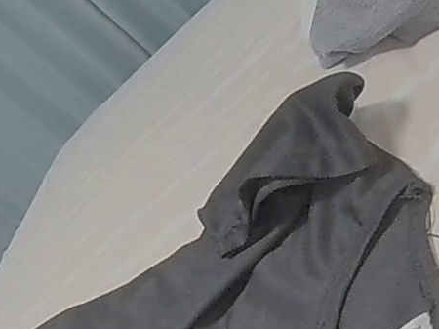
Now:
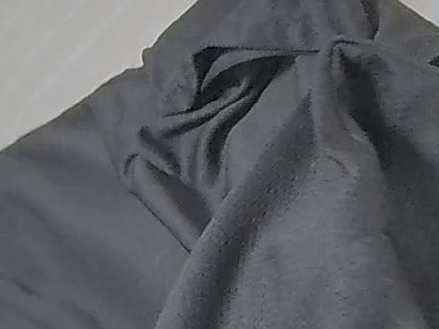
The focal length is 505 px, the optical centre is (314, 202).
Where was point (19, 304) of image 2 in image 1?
out of view
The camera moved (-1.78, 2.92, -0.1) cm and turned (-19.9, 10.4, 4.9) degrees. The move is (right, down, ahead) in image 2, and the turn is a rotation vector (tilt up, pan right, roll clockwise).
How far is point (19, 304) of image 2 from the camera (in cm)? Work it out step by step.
Match in image 1: out of view, so can't triangulate
Depth ~ 31.4 cm
